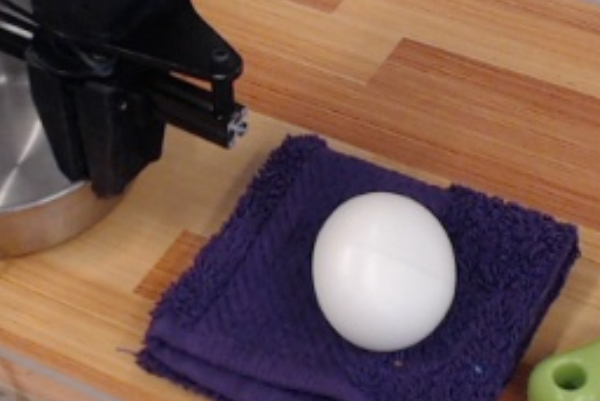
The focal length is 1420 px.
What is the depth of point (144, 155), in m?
0.455
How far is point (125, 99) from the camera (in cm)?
41.6
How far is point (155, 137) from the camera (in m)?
0.455
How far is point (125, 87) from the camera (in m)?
0.414
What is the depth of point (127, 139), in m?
0.426
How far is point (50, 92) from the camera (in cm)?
42.9
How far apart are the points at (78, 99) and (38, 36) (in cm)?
2.3
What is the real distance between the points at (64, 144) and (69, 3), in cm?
5.7
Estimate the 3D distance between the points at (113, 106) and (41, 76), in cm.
2.8
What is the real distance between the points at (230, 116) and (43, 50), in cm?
6.3
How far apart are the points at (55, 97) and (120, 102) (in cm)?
2.7
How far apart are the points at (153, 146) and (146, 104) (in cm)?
3.6
